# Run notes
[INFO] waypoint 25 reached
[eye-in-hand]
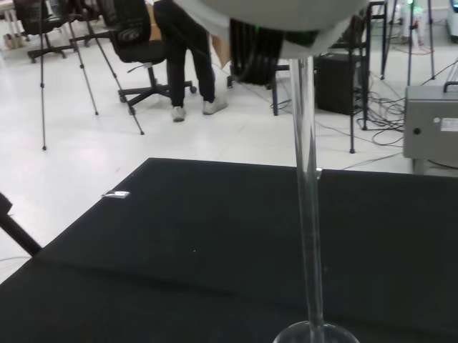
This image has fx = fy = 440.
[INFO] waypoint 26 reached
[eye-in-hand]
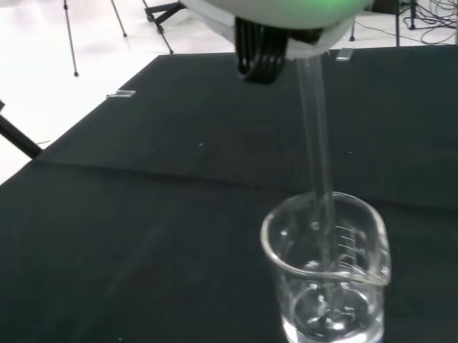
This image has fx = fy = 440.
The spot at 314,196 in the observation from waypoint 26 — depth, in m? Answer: Depth: 0.27 m.
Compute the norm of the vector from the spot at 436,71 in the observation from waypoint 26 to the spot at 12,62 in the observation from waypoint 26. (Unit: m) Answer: Around 3.48 m, point to point.
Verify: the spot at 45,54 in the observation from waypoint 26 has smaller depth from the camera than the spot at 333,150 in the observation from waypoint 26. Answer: Nope.
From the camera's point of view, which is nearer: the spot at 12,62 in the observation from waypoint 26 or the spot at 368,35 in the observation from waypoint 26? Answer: Going with the spot at 368,35 in the observation from waypoint 26.
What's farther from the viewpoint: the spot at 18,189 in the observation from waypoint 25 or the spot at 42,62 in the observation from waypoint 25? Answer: The spot at 42,62 in the observation from waypoint 25, I'd say.
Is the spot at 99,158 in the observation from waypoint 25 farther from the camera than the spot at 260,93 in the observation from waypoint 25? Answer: Nope.
